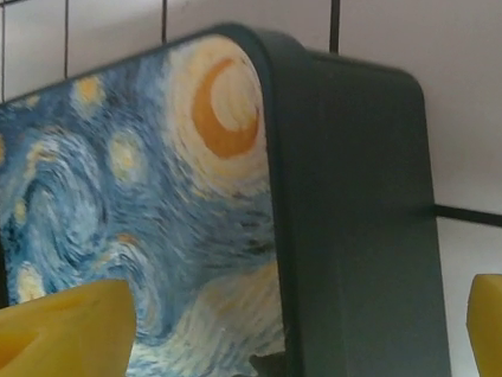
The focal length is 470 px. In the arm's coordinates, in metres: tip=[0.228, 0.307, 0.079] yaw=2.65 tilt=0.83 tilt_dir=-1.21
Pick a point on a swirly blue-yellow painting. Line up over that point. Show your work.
Swirly blue-yellow painting: at (126, 171)
Where the gripper would land: (300, 301)
Offset right in the image ≈ -0.045 m
Offset up in the image ≈ 0.026 m
Image right, in the arm's axes = (cos(yaw), sin(yaw)) = (cos(2.65), sin(2.65)) = (-0.882, 0.472)
Image up, in the arm's axes = (-sin(yaw), cos(yaw)) = (-0.472, -0.882)
Move = offset right × image right + offset up × image up = -0.045 × (-0.882, 0.472) + 0.026 × (-0.472, -0.882) = (0.027, -0.044) m
Target = tip + move = (0.228, 0.307) + (0.027, -0.044) = (0.255, 0.263) m
Distance to move = √(0.027² + (-0.044)²) = 0.052 m
Lined up before moving (within 0.02 m)? 0.052 ≥ 0.02, so no
